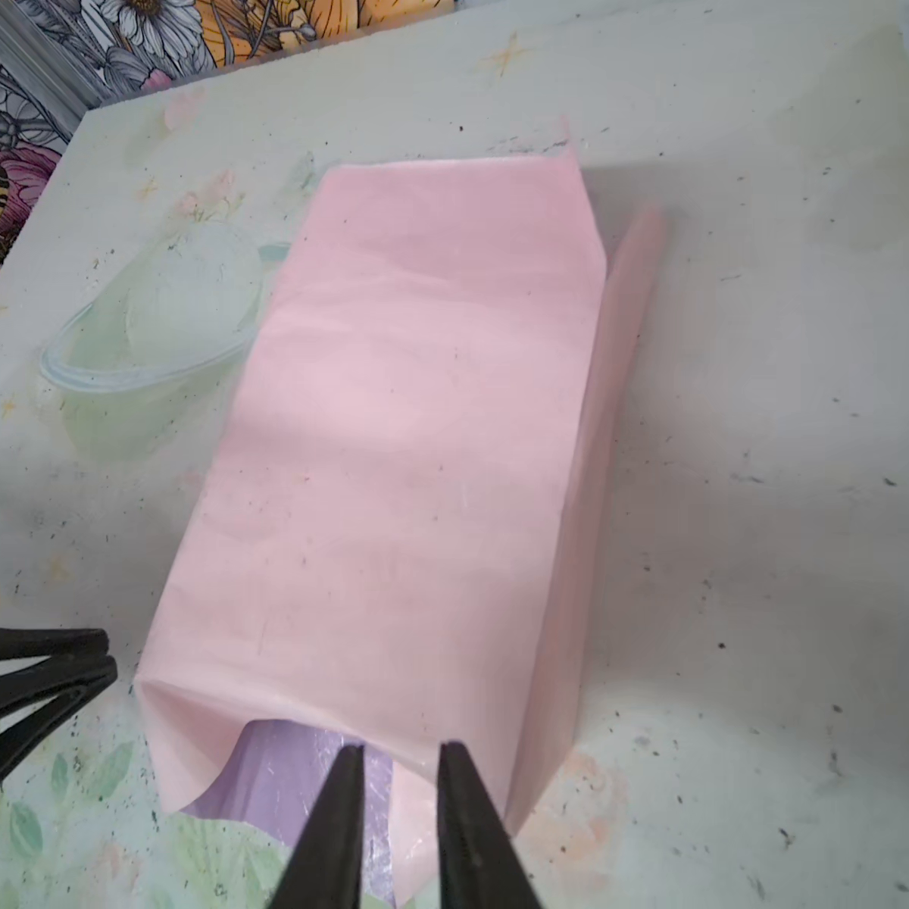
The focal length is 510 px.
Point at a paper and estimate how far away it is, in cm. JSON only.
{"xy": [375, 604], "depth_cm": 15.1}
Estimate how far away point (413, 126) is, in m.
0.34
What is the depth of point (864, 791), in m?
0.15
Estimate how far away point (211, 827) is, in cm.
23.7
